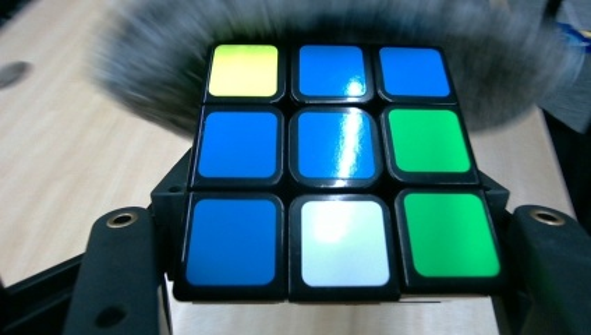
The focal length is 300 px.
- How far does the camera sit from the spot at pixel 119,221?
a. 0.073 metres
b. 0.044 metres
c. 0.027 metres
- a
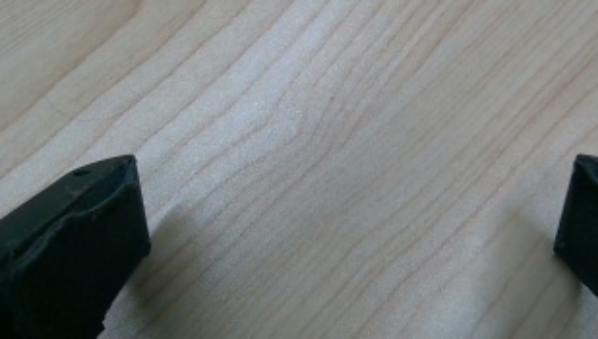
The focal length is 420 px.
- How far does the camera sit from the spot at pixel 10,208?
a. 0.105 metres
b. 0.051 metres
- a
